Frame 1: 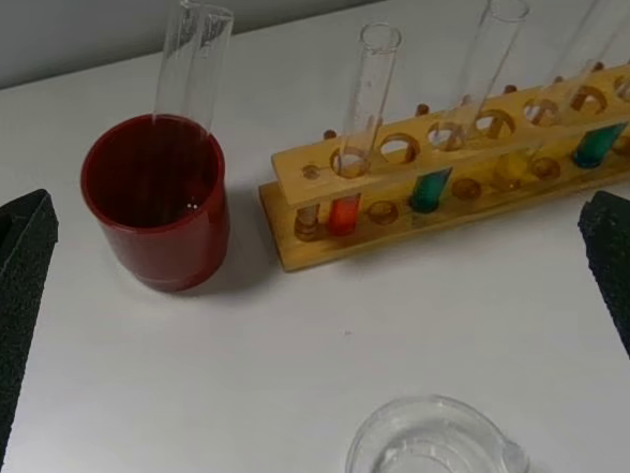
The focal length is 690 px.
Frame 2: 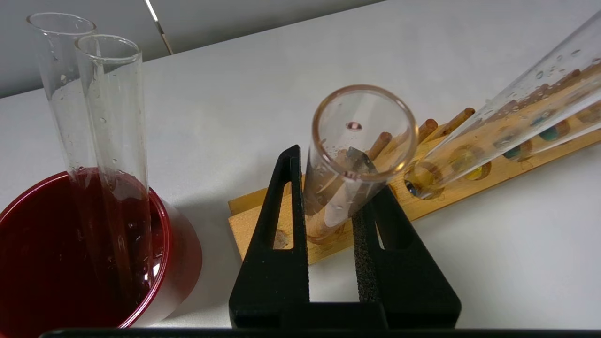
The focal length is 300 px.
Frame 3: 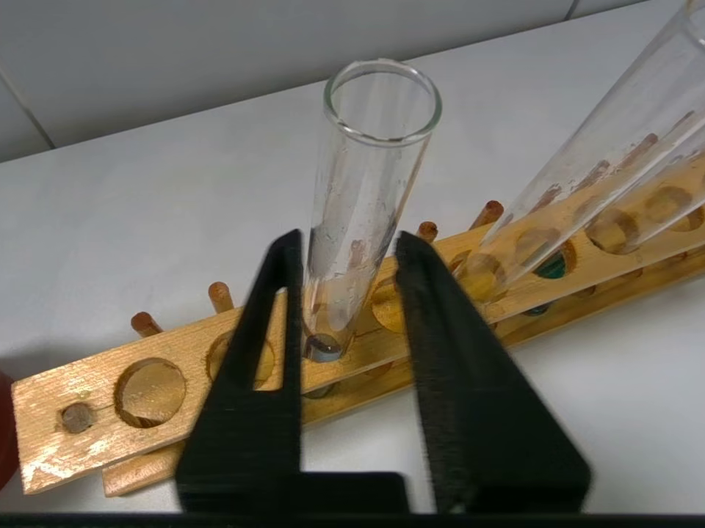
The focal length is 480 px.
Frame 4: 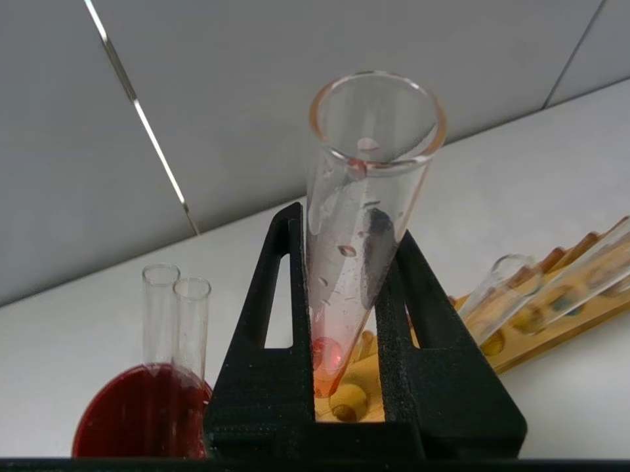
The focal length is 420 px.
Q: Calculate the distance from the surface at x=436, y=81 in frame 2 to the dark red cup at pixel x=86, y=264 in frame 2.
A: Just about 30.7 cm.
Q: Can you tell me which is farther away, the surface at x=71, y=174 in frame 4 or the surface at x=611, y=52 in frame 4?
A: It would be the surface at x=611, y=52 in frame 4.
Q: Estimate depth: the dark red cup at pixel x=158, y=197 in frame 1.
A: It's about 42.4 cm away.
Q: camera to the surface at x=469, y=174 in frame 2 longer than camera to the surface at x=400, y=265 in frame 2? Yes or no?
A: Yes
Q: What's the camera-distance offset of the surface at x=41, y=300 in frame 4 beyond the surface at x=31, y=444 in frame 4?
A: Estimated 6.2 cm.
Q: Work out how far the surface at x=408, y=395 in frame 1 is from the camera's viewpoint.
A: 41.7 cm.
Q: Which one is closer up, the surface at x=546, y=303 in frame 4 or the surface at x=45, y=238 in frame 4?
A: The surface at x=546, y=303 in frame 4 sits closer.
